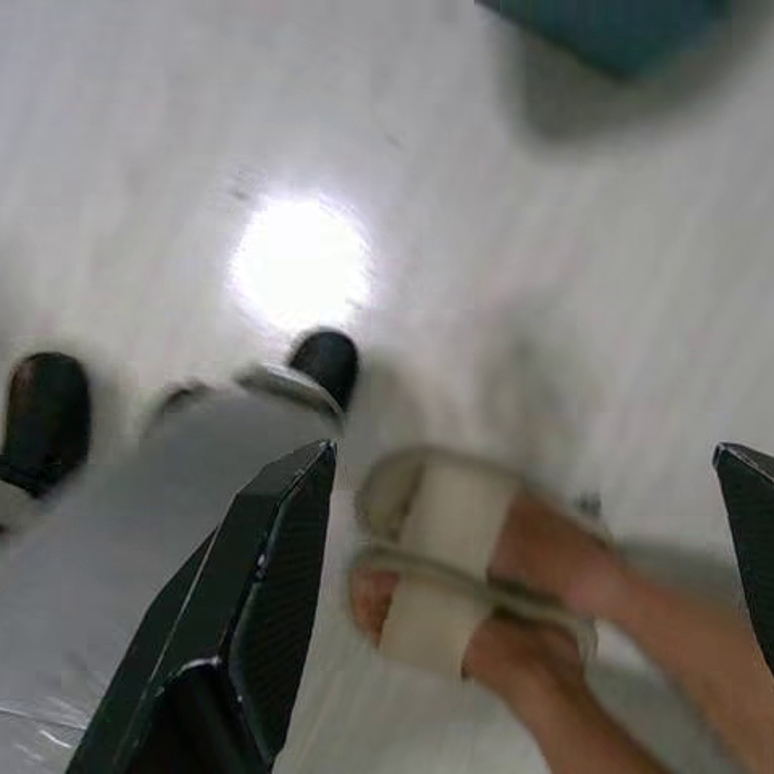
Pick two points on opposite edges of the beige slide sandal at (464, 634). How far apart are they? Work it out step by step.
Actual size ≈ 8.9 cm
Endpoints: (451, 675), (481, 584)
Size in the image = sqrt((481 - 451)^2 + (675 - 584)^2) = 96 px
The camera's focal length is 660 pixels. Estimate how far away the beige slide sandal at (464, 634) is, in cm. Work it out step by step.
Distance from the camera = focal length * actual size / size in the image = 660 * 8.9 / 96 = 61.2 cm
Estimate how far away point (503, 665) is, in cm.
56.6
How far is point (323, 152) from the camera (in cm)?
61.9
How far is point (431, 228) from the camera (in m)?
0.640
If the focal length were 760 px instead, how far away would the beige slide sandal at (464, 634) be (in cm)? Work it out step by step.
Distance from the camera = focal length * actual size / size in the image = 760 * 8.9 / 96 = 70.5 cm
